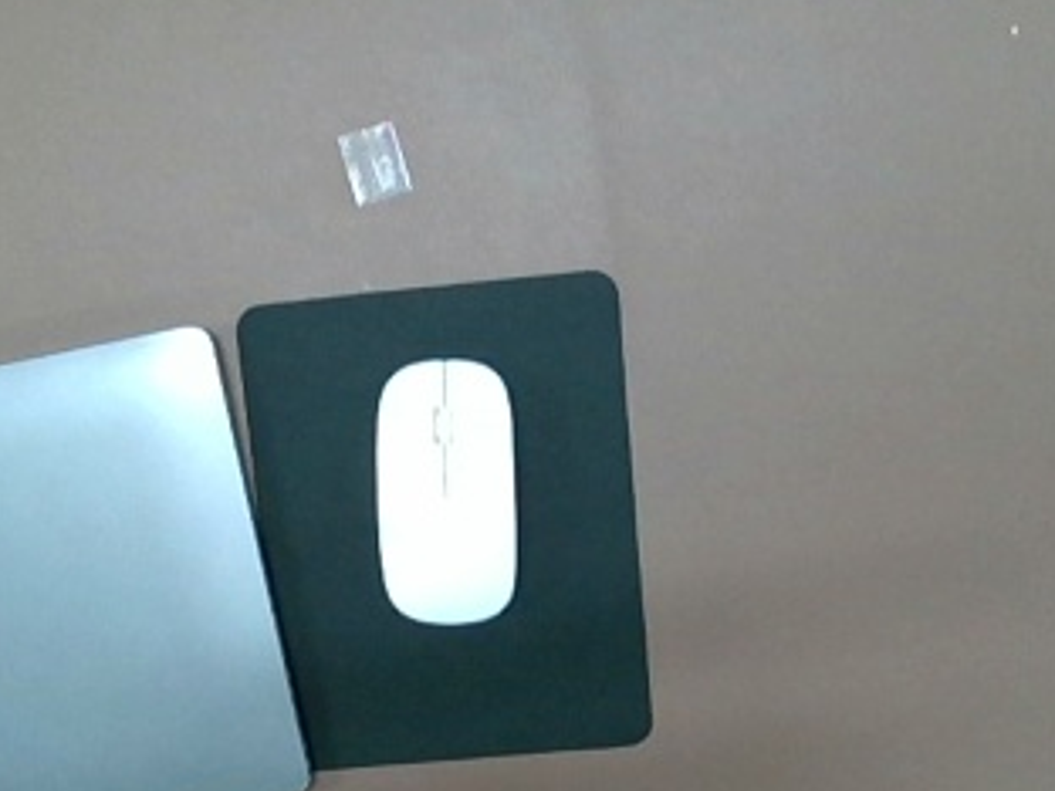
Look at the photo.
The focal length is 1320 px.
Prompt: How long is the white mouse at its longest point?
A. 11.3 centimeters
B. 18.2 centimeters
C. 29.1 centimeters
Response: A

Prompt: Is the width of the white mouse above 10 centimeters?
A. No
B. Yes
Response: A

